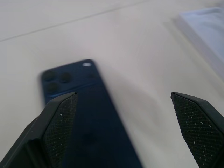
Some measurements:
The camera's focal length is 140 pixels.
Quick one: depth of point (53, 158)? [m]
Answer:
Along the camera's viewing axis, point (53, 158) is 0.061 meters out.
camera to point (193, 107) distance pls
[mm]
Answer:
The distance between the lens and point (193, 107) is 76 millimeters.
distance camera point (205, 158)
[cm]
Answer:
From where the picture was taken, point (205, 158) is about 6.5 centimeters away.
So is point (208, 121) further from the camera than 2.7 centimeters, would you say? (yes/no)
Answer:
yes
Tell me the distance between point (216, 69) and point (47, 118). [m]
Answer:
The distance separating point (216, 69) and point (47, 118) is roughly 0.249 meters.
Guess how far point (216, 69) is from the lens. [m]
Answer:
In this image, the depth of point (216, 69) is roughly 0.215 meters.
